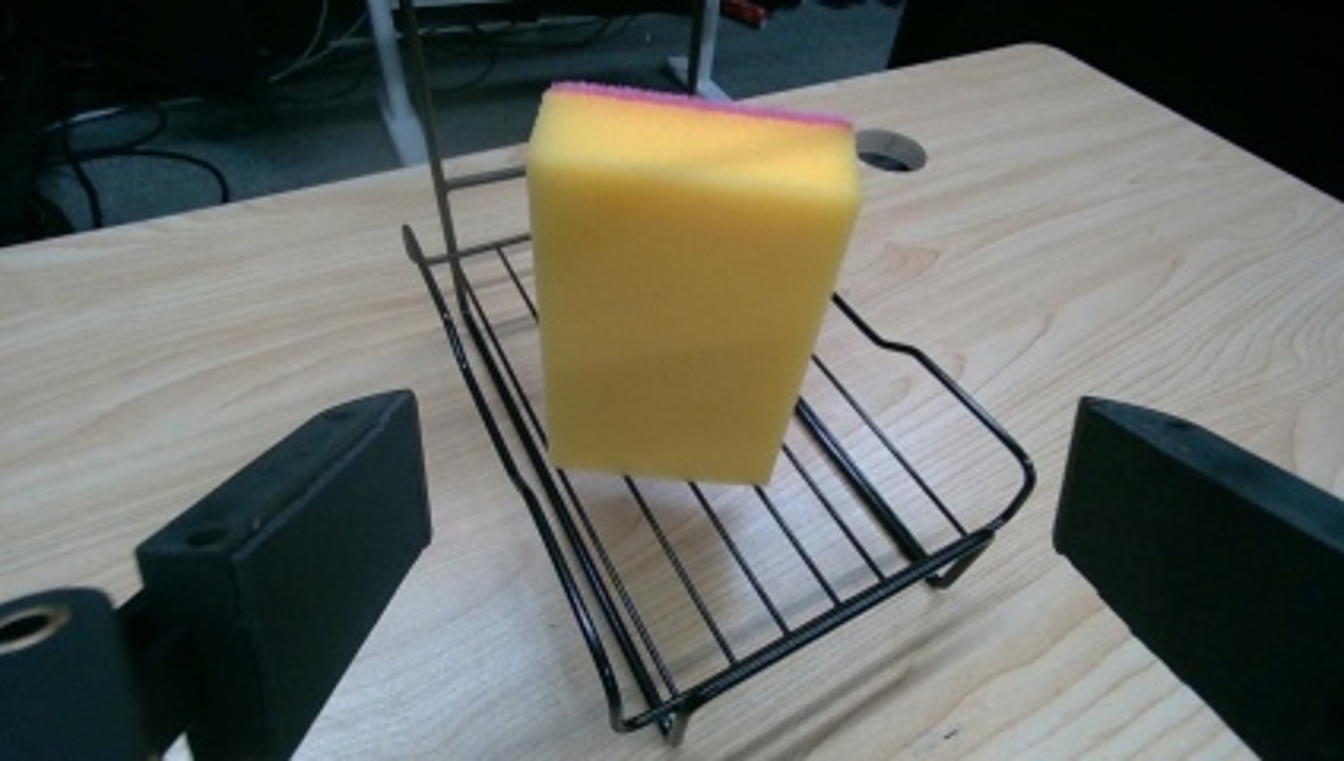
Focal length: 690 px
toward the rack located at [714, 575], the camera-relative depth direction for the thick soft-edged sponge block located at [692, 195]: farther
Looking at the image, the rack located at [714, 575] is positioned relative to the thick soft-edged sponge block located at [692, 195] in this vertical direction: down.
